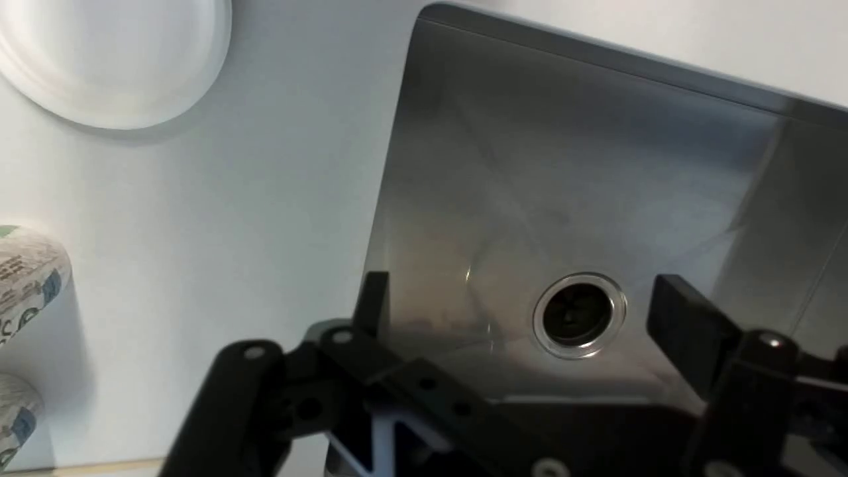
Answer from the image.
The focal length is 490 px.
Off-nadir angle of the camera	19°
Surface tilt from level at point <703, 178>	0°
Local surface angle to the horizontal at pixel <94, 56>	0°
